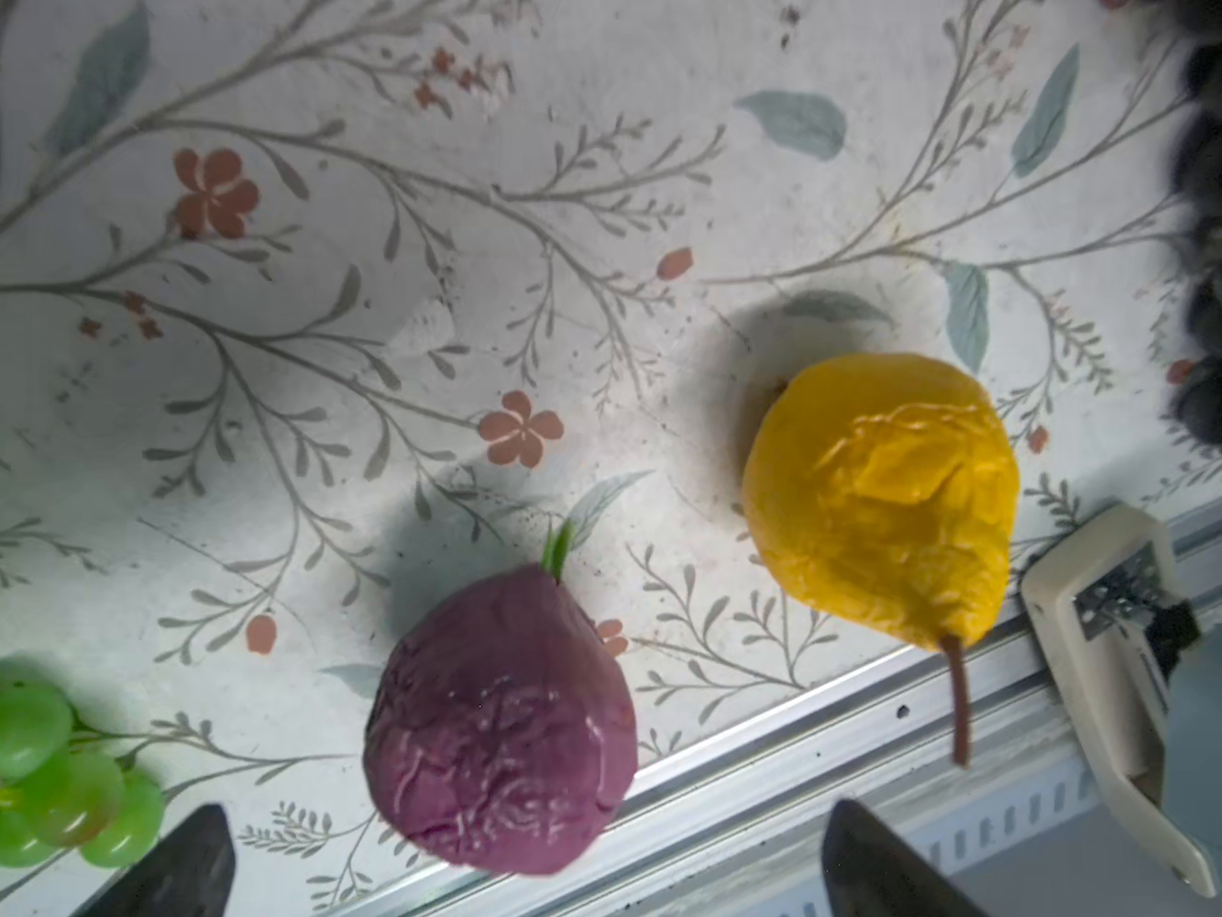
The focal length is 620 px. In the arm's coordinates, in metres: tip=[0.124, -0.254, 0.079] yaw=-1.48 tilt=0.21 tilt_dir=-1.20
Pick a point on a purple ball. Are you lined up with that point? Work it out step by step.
Purple ball: at (500, 726)
Going straight down, the gripper lands at: (498, 747)
Gap right in the image ~ 0.001 m
Gap up in the image ~ 0.003 m
Image right, in the arm's axes = (cos(yaw), sin(yaw)) = (cos(-1.48), sin(-1.48)) = (0.091, -0.996)
Image up, in the arm's axes = (-sin(yaw), cos(yaw)) = (0.996, 0.091)
Move = gap right * image right + gap up * image up = 0.001 * (0.091, -0.996) + 0.003 * (0.996, 0.091) = (0.003, -0.001) m
Target = tip + move = (0.124, -0.254) + (0.003, -0.001) = (0.127, -0.255) m
Distance to move = sqrt(0.003**2 + (-0.001)**2) = 0.003 m
Lined up (within 0.02 m)? 0.003 < 0.02, so yes
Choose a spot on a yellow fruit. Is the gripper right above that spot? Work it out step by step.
Yellow fruit: at (882, 497)
Going straight down, the gripper lands at: (498, 747)
Gap right in the image ~ 0.076 m
Gap up in the image ~ 0.035 m
Image right, in the arm's axes = (cos(yaw), sin(yaw)) = (cos(-1.48), sin(-1.48)) = (0.091, -0.996)
Image up, in the arm's axes = (-sin(yaw), cos(yaw)) = (0.996, 0.091)
Move = gap right * image right + gap up * image up = 0.076 * (0.091, -0.996) + 0.035 * (0.996, 0.091) = (0.042, -0.073) m
Target = tip + move = (0.124, -0.254) + (0.042, -0.073) = (0.166, -0.327) m
Distance to move = sqrt(0.042**2 + (-0.073)**2) = 0.084 m
Lined up (within 0.02 m)? 0.084 >= 0.02, so no
